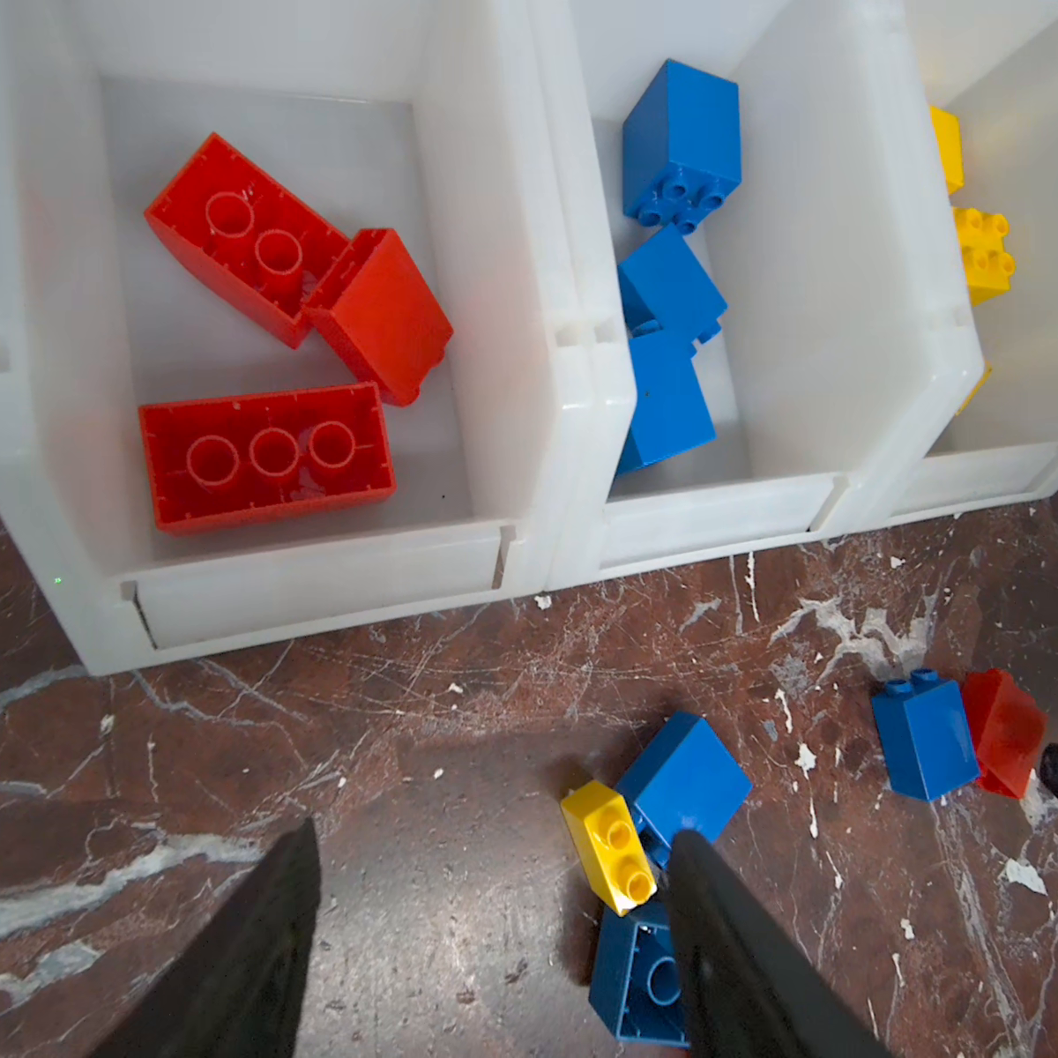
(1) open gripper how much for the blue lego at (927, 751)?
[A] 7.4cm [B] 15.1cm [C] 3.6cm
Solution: [C]
